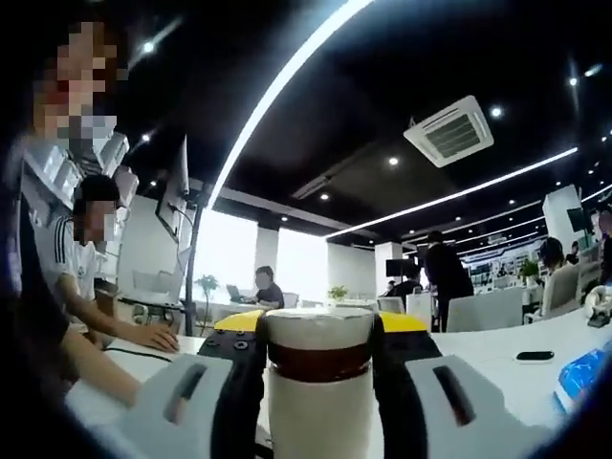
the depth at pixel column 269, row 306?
222.8 centimetres.

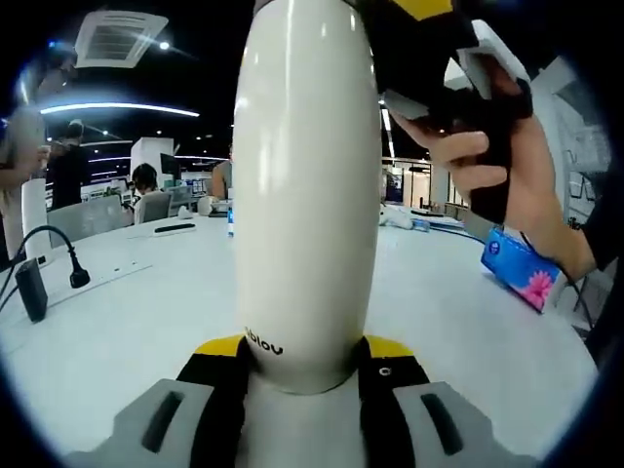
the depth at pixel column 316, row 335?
7.5 centimetres.

